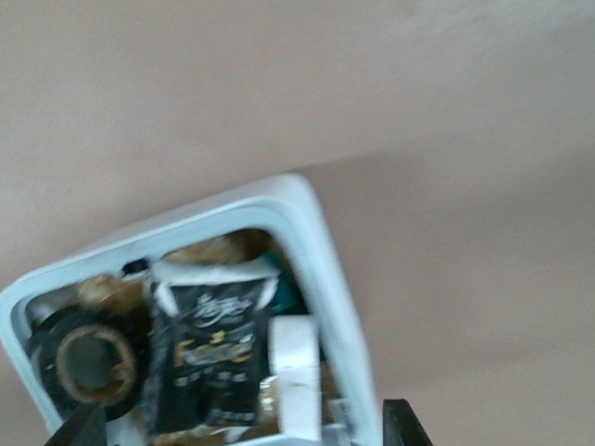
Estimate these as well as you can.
Input: Distance between the tape roll at (88,363) and the black-and-white wrapper at (207,358) please
Output: They're about 6.0 centimetres apart.
Input: Quick one: depth of the tape roll at (88,363)?
Output: Estimated at 23.4 centimetres.
Input: Tell me the distance from the camera to the black-and-white wrapper at (207,358).
Output: About 24.0 centimetres.
